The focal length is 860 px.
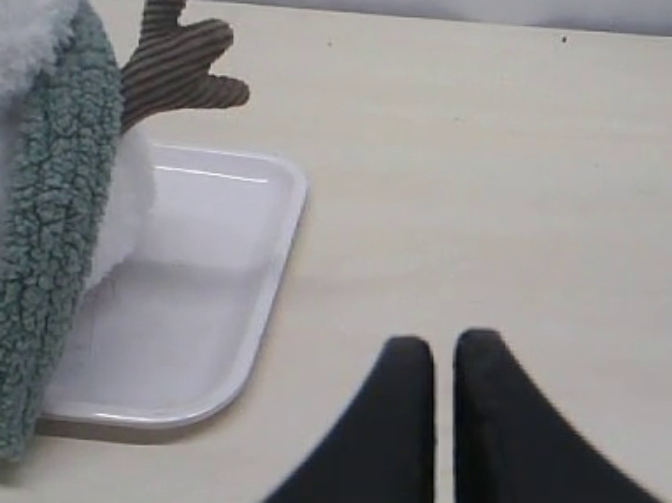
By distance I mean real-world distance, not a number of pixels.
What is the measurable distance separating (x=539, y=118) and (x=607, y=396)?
0.248 metres

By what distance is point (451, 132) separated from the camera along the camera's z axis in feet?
1.781

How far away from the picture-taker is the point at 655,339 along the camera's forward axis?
0.398 meters

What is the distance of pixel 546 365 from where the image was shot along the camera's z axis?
38.2 cm

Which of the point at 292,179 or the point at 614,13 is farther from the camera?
the point at 614,13

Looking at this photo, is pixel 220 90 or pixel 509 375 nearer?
pixel 509 375

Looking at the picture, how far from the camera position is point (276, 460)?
0.335 metres

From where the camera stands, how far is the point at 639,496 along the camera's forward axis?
74 mm

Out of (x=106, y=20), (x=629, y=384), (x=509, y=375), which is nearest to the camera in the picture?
(x=509, y=375)

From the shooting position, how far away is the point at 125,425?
13.63 inches

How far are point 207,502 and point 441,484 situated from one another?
8.5 cm

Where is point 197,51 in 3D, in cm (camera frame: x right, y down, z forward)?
(-5.4, -7.8, 34.0)

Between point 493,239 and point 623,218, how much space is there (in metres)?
0.082

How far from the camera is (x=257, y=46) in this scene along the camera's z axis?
2.062 ft

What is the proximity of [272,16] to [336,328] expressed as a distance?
0.358 meters

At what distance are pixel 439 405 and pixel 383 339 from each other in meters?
0.045

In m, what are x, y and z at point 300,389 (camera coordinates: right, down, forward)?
(-0.014, 0.057, 0.364)

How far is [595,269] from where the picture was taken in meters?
0.438

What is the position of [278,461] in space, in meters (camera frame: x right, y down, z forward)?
(-0.021, 0.079, 0.334)

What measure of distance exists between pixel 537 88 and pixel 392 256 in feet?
0.754

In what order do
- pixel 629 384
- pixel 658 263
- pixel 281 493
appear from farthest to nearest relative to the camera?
pixel 658 263
pixel 629 384
pixel 281 493

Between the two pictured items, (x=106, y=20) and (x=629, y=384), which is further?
(x=106, y=20)

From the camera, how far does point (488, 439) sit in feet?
0.284
